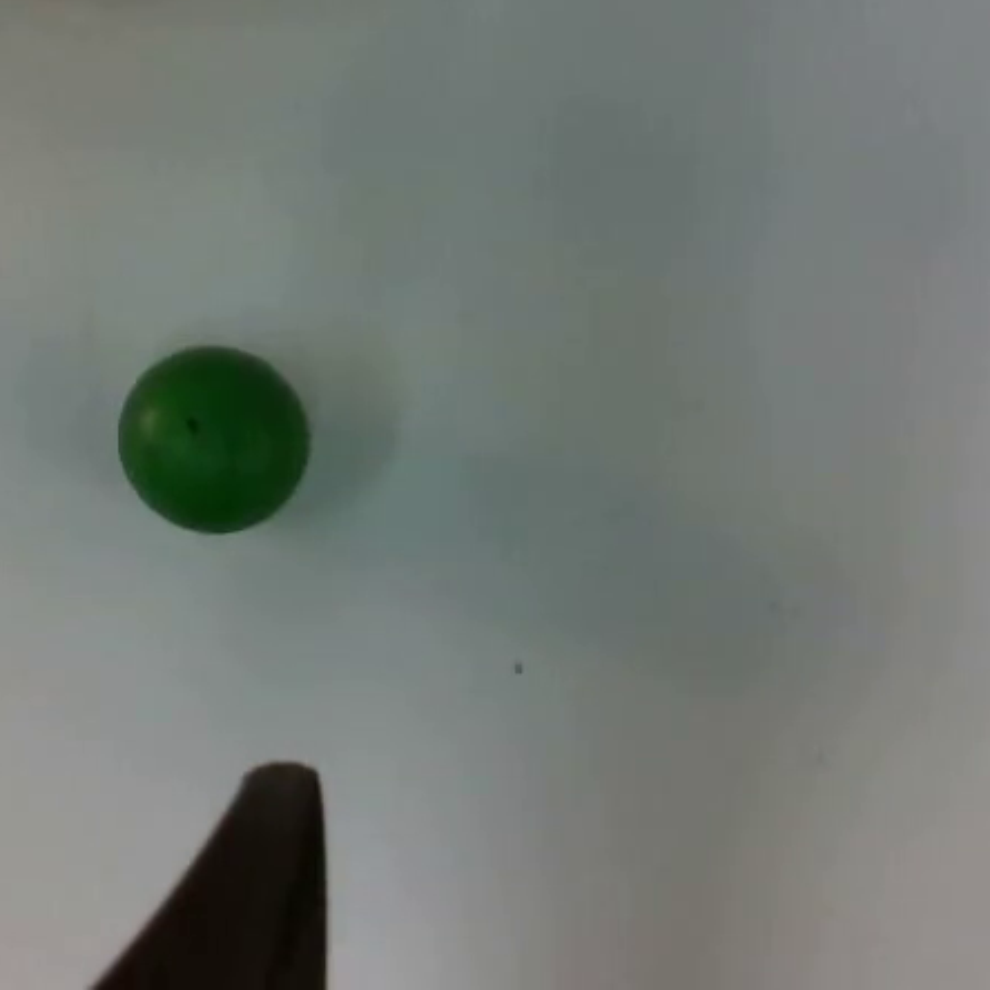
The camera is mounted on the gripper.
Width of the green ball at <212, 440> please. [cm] Approximately 4.4 centimeters.
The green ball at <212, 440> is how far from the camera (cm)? Approximately 30.7 centimeters.
